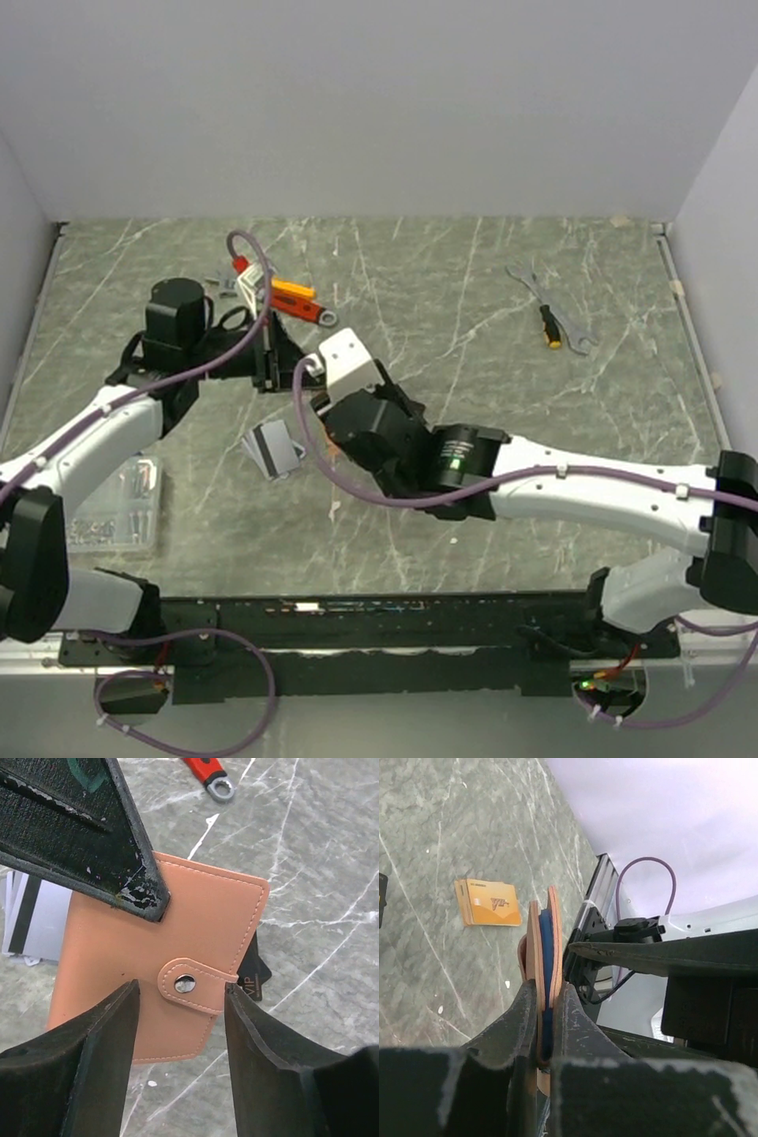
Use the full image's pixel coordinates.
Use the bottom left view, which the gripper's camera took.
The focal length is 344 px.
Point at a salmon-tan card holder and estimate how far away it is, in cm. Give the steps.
Pixel: (167, 955)
Endpoints: (63, 936), (235, 980)
Span in pixels = sqrt((235 - 63)^2 + (980 - 936)^2) = 178 px
Physical span ≈ 7.6 cm
Depth = focal length * physical span / span in pixels = 344 * 7.6 / 178 = 14.7 cm
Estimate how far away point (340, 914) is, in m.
0.421
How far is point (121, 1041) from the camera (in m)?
0.118
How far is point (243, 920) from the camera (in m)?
0.147
